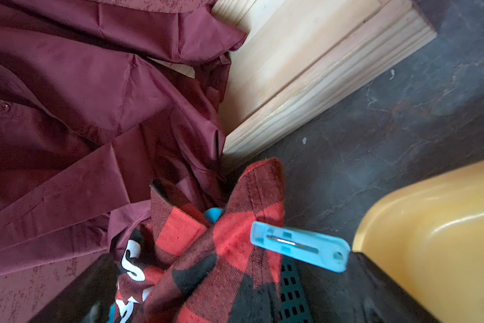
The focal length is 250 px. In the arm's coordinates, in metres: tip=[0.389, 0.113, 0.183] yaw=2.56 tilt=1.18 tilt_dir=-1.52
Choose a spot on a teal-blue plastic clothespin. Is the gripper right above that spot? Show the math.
Teal-blue plastic clothespin: pixel (266, 235)
Going straight down, the gripper lands at: (395, 254)
Gap right in the picture: about -0.025 m
Gap up in the picture: about 0.011 m
Picture right, in the arm's axes = (cos(yaw), sin(yaw)) = (cos(2.56), sin(2.56)) = (-0.836, 0.549)
Picture up, in the arm's axes = (-sin(yaw), cos(yaw)) = (-0.549, -0.836)
Move = gap right * picture right + gap up * picture up = -0.025 * (-0.836, 0.549) + 0.011 * (-0.549, -0.836) = (0.015, -0.023) m
New position = tip + move = (0.389, 0.113) + (0.015, -0.023) = (0.404, 0.090) m
Length of the move = sqrt(0.015^2 + (-0.023)^2) = 0.027 m
Lined up (within 0.02 m)? 0.027 >= 0.02, so no
